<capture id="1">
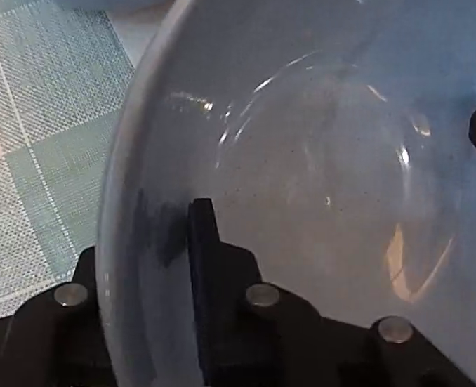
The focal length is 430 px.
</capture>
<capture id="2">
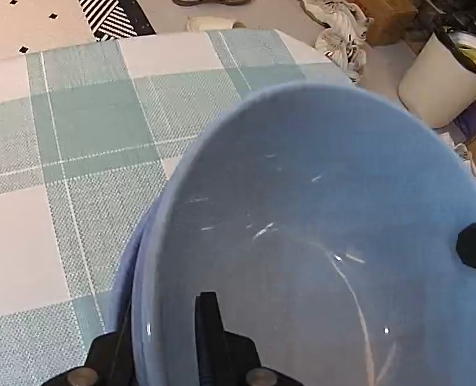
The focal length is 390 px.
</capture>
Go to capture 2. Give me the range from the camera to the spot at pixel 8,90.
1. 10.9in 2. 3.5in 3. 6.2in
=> 1. 10.9in
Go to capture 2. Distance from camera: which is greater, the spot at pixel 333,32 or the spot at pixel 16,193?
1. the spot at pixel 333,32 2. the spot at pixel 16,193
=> 1. the spot at pixel 333,32
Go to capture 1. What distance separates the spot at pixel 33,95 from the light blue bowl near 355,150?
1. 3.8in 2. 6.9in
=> 2. 6.9in
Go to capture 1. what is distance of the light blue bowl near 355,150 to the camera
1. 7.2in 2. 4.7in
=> 1. 7.2in
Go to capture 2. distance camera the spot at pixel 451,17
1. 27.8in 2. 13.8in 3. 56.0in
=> 3. 56.0in
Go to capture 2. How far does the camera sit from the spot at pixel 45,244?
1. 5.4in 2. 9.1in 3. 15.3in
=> 2. 9.1in
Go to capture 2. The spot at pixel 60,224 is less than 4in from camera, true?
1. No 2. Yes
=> 1. No
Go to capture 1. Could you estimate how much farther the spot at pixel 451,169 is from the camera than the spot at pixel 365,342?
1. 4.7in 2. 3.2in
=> 1. 4.7in
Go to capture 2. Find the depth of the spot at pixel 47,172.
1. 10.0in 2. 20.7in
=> 1. 10.0in
